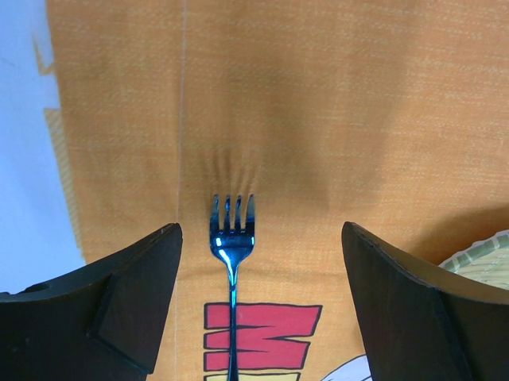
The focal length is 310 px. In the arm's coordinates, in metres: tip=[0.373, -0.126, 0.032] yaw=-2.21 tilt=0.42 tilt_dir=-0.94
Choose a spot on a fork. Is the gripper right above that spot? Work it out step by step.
Fork: at (232, 246)
Going straight down, the gripper lands at: (257, 217)
Error right in the picture ~ -0.014 m
Error up in the picture ~ -0.018 m
Picture right, in the arm's axes = (cos(yaw), sin(yaw)) = (cos(-2.21), sin(-2.21)) = (-0.597, -0.803)
Picture up, in the arm's axes = (-sin(yaw), cos(yaw)) = (0.803, -0.597)
Move = error right * picture right + error up * picture up = -0.014 * (-0.597, -0.803) + (-0.018) * (0.803, -0.597) = (-0.006, 0.022) m
New position = tip + move = (0.373, -0.126) + (-0.006, 0.022) = (0.367, -0.104) m
Length of the move = sqrt((-0.006)**2 + 0.022**2) = 0.023 m
Lined up (within 0.02 m)? 0.023 >= 0.02, so no
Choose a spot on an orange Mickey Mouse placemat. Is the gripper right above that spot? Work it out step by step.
Orange Mickey Mouse placemat: at (359, 111)
Going straight down, the gripper lands at: (257, 217)
Error right in the picture ~ 0.046 m
Error up in the picture ~ 0.053 m
Picture right, in the arm's axes = (cos(yaw), sin(yaw)) = (cos(-2.21), sin(-2.21)) = (-0.597, -0.803)
Picture up, in the arm's axes = (-sin(yaw), cos(yaw)) = (0.803, -0.597)
Move = error right * picture right + error up * picture up = 0.046 * (-0.597, -0.803) + 0.053 * (0.803, -0.597) = (0.015, -0.069) m
New position = tip + move = (0.373, -0.126) + (0.015, -0.069) = (0.388, -0.195) m
Length of the move = sqrt(0.015**2 + (-0.069)**2) = 0.071 m
Lined up (within 0.02 m)? 0.071 >= 0.02, so no
